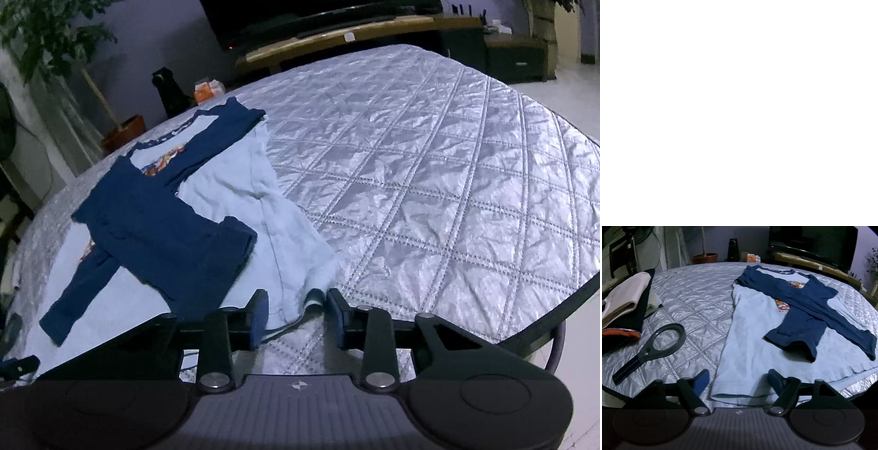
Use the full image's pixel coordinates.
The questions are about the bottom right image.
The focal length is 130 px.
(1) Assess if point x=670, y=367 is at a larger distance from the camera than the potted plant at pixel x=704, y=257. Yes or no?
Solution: No.
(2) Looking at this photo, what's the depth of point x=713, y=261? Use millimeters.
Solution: 859
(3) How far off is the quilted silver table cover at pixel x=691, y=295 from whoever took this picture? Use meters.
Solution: 0.28
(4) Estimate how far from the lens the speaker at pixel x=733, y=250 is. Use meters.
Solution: 0.92
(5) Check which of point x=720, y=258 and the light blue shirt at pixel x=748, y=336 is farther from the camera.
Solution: point x=720, y=258
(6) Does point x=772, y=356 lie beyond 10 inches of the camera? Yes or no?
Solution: No.
